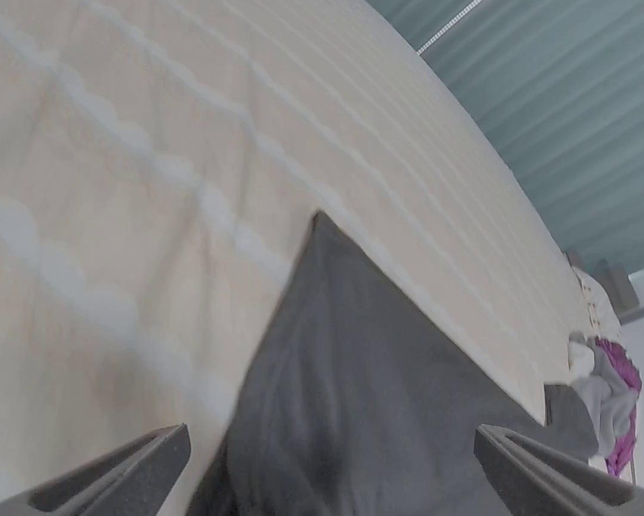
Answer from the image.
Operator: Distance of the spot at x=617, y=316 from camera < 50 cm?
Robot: Nope.
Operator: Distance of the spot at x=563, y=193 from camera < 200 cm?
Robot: Yep.
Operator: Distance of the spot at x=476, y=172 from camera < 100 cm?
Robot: Yep.
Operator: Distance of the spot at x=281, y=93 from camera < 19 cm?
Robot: Nope.
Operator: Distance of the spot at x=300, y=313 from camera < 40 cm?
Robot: Yep.
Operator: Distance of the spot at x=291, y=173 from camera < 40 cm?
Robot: Yep.
